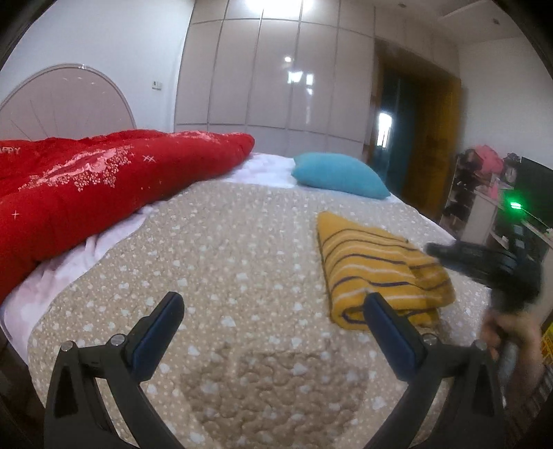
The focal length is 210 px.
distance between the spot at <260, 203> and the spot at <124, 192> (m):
0.370
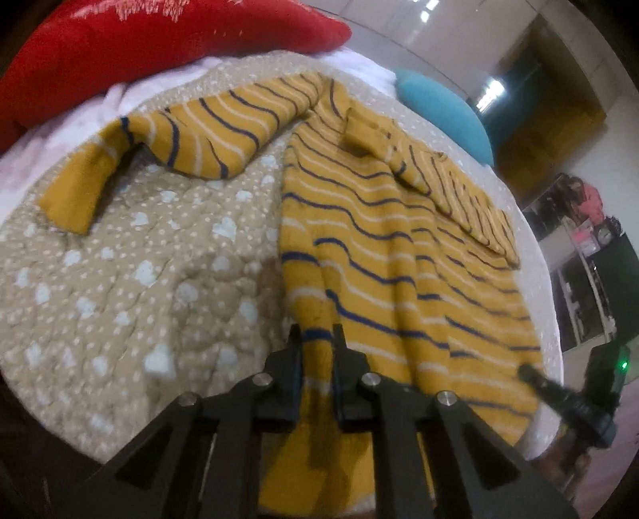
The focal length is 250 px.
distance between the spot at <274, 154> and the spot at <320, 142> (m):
0.062
